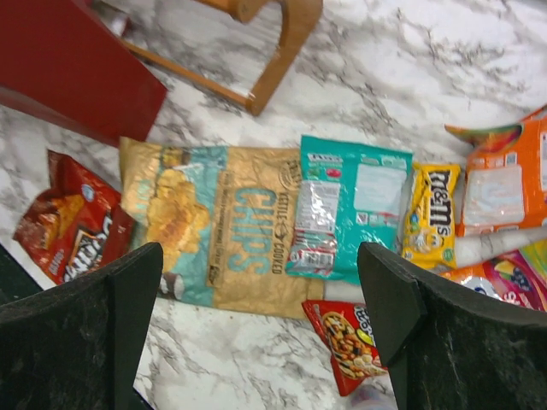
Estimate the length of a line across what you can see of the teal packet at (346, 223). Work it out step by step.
Actual size ≈ 16.3 cm
Endpoints: (339, 278), (358, 143)
Size in pixels = sqrt((358 - 339)^2 + (278 - 143)^2) = 136 px
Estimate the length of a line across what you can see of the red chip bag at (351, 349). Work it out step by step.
Actual size ≈ 8.4 cm
Endpoints: (331, 302), (364, 378)
Size in pixels = sqrt((364 - 331)^2 + (378 - 302)^2) = 83 px
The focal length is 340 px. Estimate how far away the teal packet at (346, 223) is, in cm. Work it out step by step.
Depth = focal length * actual size / size in pixels = 340 * 16.3 / 136 = 40.8 cm
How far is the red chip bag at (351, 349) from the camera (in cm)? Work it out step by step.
Depth = focal length * actual size / size in pixels = 340 * 8.4 / 83 = 34.4 cm
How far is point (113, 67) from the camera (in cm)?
41.1
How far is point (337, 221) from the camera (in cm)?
38.7
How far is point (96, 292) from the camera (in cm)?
9.2
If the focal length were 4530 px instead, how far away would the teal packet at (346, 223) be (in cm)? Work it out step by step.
Depth = focal length * actual size / size in pixels = 4530 * 16.3 / 136 = 542.9 cm
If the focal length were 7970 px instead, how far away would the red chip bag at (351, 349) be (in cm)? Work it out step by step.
Depth = focal length * actual size / size in pixels = 7970 * 8.4 / 83 = 806.6 cm
